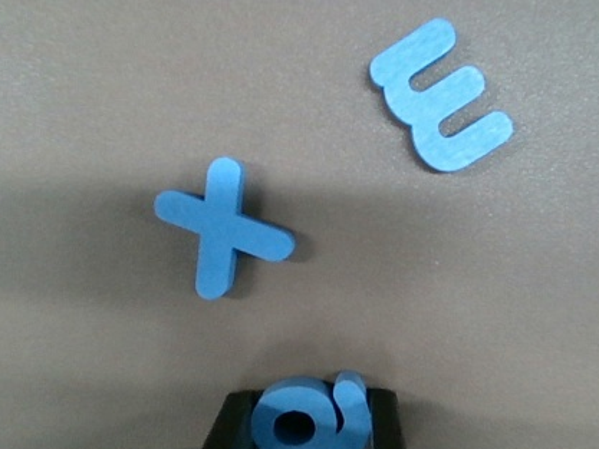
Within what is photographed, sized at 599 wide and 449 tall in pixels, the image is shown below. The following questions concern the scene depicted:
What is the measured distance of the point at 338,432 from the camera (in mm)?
147

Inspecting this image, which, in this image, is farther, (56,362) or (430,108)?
(56,362)

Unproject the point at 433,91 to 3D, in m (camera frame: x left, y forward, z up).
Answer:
(-0.034, 0.139, 0.034)

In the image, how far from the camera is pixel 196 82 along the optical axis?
151mm

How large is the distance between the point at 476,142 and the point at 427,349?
5.7 centimetres

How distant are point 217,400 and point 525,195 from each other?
0.334 feet

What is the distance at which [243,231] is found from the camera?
14.7 centimetres

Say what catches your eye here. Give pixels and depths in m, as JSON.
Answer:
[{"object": "curled blue letter", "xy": [310, 425], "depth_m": 0.152}]

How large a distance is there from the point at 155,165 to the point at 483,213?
8.9cm

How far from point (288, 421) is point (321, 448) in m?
0.013

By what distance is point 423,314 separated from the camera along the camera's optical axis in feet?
0.491

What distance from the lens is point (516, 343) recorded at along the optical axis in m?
0.147

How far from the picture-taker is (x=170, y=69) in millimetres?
152

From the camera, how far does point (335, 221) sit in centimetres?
15.0

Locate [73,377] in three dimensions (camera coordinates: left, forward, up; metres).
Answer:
(0.063, 0.163, -0.043)

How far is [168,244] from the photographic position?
15.6cm
